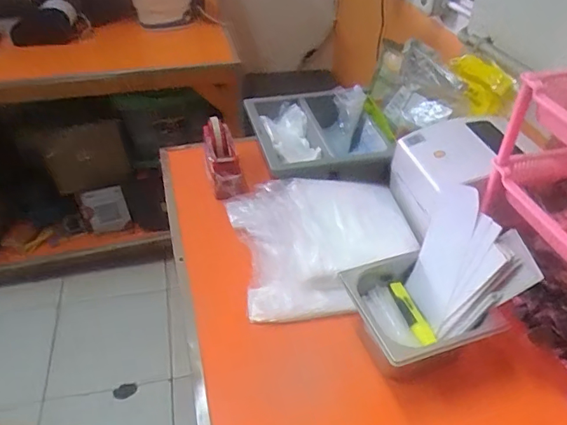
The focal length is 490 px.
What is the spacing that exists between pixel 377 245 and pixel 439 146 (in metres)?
0.230

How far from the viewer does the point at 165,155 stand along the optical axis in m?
1.253

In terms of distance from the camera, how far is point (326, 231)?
0.820 metres

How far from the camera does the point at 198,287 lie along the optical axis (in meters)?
1.555

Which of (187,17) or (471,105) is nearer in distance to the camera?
(471,105)

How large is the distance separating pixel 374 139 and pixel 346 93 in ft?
0.489

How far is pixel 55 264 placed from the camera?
2.062 m

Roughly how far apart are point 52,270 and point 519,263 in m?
1.919

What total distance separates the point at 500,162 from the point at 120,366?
58.11 inches

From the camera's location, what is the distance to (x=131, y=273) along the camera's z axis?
6.887 ft

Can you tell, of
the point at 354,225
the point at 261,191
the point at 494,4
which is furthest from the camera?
the point at 494,4

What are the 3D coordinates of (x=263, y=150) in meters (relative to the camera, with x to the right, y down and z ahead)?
(-0.042, -0.130, 1.035)

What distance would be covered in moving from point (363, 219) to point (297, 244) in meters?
0.125

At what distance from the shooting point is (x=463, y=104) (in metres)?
1.017

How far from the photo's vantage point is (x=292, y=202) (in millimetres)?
871

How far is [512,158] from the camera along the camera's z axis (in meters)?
0.770

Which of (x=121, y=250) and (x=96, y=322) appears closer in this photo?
(x=96, y=322)

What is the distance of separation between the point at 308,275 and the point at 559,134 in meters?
0.423

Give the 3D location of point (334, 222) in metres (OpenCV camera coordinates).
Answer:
(0.086, 0.018, 0.830)

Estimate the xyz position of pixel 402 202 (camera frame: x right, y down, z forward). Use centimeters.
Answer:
(22.1, -1.8, 92.0)

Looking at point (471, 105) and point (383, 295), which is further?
point (471, 105)

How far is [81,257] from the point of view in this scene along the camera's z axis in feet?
6.773

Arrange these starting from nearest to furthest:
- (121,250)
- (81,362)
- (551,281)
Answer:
(551,281)
(81,362)
(121,250)
